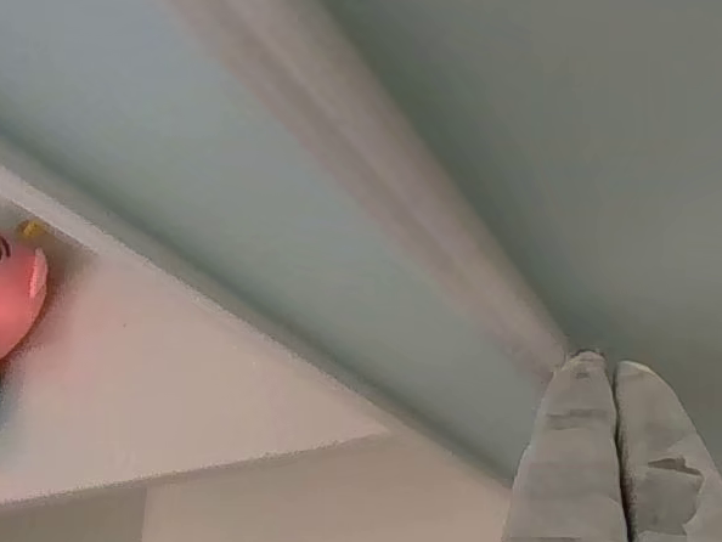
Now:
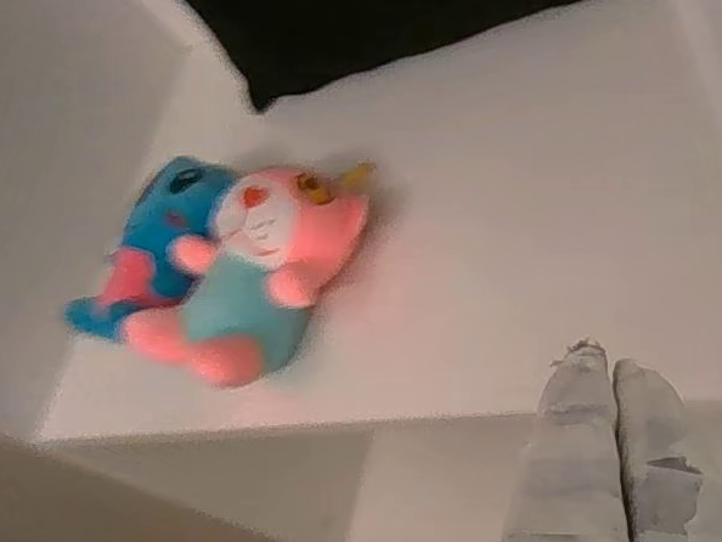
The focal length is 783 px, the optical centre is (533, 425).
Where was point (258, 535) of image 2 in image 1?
out of view
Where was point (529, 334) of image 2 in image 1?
[230, 383]
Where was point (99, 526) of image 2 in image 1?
out of view
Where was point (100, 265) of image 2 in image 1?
out of view
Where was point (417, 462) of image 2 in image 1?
[202, 497]
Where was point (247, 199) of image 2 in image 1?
out of view
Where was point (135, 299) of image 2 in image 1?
out of view
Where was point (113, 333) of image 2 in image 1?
out of view
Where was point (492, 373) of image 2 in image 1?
[196, 428]
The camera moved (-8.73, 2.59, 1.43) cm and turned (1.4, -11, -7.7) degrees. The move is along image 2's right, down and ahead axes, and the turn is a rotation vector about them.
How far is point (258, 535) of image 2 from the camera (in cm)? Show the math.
Match in image 1: out of view, so can't triangulate
Depth ≈ 98.4 cm
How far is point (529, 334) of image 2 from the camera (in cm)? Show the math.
Match in image 1: (230, 383)
Lens distortion: small
Corrected for the turn = (230, 383) rotated by (-1.4, 11, 7.7) degrees = (399, 376)
Parallax in x = 399 - 529 = -130 px
Pixels from centre = 399 - 533 = -134 px
Depth = (focal length * move right - pixels from centre * move ahead) / parallax = (783 * (-8.73) - (-134) * 1.43) / (-130) = (-6835.59 - (-191.62)) / (-130) = -6643.97 / (-130) = 51.1 cm
